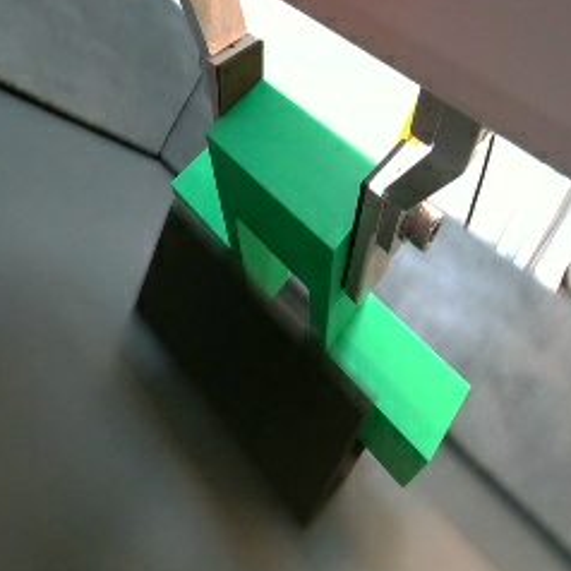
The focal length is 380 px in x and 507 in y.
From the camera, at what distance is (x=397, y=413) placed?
0.506ft

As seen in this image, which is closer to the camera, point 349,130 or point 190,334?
point 190,334

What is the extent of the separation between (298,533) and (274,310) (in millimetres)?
66

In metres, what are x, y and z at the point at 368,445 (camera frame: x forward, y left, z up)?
(0.183, -0.040, -0.058)

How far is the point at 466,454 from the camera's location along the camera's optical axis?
0.333 meters

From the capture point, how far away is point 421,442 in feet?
0.490

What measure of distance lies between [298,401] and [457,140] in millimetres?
94

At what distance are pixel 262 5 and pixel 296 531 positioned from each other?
2.200 ft

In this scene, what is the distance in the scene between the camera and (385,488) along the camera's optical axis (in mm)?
213

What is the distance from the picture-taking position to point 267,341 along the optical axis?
16.0 cm

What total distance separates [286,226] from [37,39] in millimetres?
383

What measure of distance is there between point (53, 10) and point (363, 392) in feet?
1.454

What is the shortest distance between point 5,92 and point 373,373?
0.390 m

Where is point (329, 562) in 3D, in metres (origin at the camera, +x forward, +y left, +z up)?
(0.144, -0.017, -0.080)

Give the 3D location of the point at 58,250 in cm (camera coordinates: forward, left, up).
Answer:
(19.4, 12.0, 1.4)

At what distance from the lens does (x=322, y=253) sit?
0.124 m

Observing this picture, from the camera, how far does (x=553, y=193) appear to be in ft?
1.523

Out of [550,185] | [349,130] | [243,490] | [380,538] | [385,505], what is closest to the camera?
[243,490]

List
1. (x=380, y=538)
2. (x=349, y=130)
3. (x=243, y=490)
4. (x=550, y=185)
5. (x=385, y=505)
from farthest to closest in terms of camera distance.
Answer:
1. (x=349, y=130)
2. (x=550, y=185)
3. (x=385, y=505)
4. (x=380, y=538)
5. (x=243, y=490)

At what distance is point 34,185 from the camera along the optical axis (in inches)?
9.16

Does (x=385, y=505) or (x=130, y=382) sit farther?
(x=385, y=505)

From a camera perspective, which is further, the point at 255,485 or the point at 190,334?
the point at 190,334

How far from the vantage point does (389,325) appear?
0.555 feet
